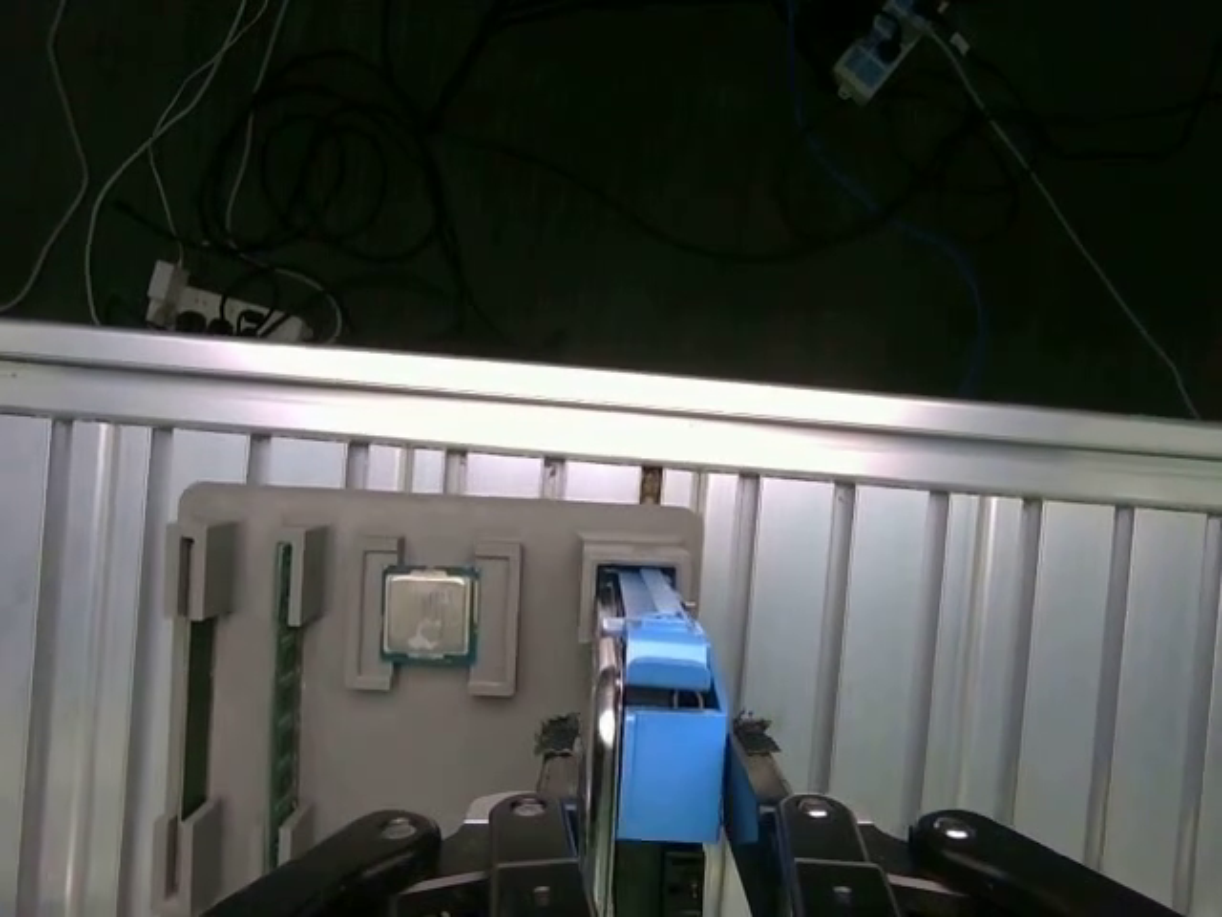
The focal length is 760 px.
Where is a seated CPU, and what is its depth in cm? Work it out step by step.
Position in the image: (430, 616)
Endpoints: (426, 664), (430, 568)
Size in pixels = sqrt((430 - 426)^2 + (664 - 568)^2) = 96 px
Physical size: about 3.7 cm
Distance = focal length * physical size / size in pixels = 760 * 3.7 / 96 = 29.3 cm
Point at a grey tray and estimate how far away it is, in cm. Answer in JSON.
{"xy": [251, 554], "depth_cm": 29.6}
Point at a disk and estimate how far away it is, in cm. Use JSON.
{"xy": [667, 660], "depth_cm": 15.4}
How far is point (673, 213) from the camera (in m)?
1.128
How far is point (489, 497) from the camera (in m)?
0.302
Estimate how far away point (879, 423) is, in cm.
31.0
